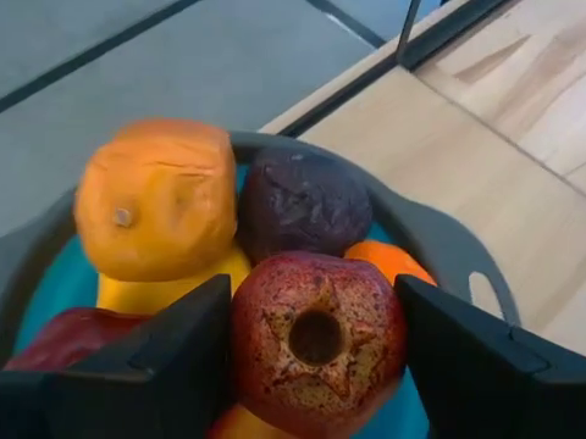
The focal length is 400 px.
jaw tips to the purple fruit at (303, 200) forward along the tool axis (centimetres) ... 5.1
